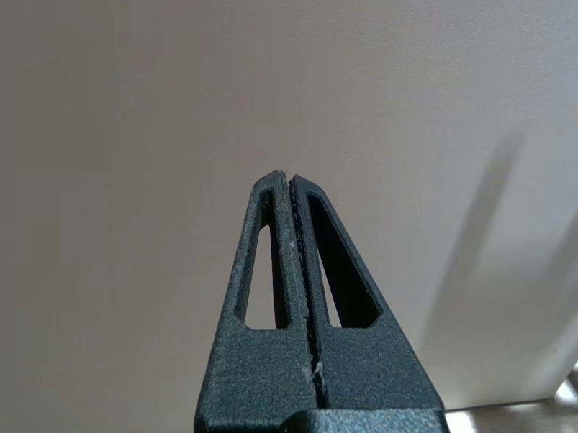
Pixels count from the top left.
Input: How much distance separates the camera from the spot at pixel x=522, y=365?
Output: roughly 74.9cm
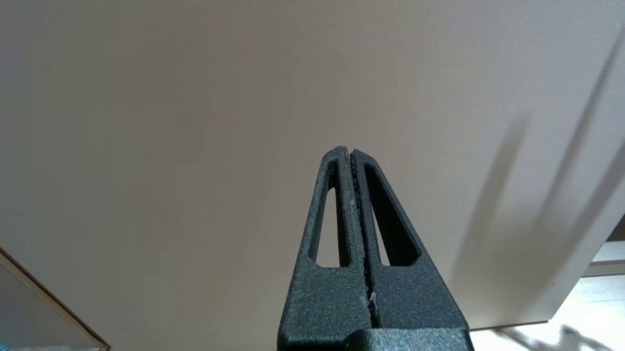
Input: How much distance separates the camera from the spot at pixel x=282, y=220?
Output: roughly 53.8cm
